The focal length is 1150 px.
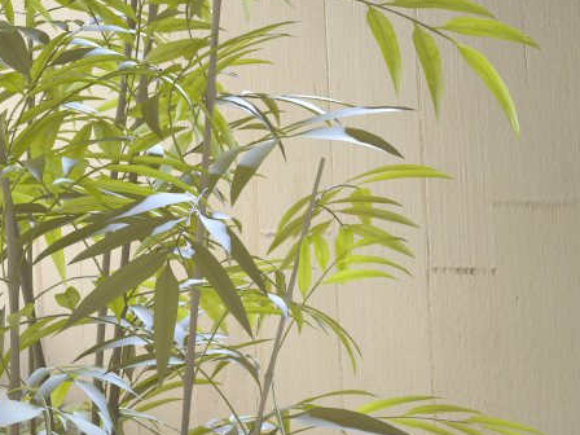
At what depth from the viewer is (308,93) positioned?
1.65 meters

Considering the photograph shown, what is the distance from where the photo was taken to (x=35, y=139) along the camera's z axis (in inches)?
41.3

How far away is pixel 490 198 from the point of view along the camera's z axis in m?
1.39

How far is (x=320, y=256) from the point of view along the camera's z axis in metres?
1.02

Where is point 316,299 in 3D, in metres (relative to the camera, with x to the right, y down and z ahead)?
(0.04, 0.12, 1.65)

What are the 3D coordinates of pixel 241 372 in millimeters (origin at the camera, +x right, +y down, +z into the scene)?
(-74, 240, 1801)

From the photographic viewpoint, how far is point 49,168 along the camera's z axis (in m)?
0.91

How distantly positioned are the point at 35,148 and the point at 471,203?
0.58 metres

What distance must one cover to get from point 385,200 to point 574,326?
303 millimetres

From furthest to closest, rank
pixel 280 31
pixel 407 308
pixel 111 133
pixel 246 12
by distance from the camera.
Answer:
pixel 280 31, pixel 407 308, pixel 246 12, pixel 111 133

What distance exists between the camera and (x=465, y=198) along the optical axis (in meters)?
1.42

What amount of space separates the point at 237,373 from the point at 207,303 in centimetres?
53

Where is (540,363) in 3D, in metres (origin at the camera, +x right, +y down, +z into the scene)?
(0.29, 0.17, 1.34)

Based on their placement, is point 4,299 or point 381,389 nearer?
point 381,389

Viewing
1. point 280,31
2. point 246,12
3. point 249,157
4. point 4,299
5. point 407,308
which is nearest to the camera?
point 249,157

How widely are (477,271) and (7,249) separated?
2.15 ft

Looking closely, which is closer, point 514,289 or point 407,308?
point 514,289

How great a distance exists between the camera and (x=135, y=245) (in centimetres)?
203

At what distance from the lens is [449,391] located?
1.45 metres

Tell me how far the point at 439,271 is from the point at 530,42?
0.59m

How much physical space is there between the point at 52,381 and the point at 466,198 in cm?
61

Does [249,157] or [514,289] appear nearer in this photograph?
[249,157]

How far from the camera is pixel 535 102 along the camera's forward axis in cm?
133
